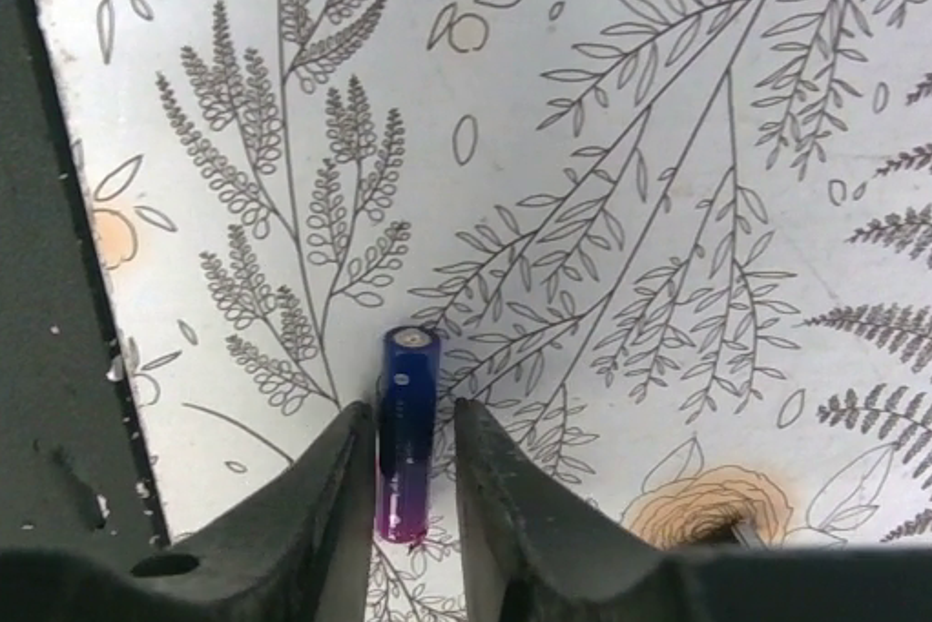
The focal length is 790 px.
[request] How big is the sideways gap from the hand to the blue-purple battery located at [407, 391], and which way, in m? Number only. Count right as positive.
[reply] -0.001
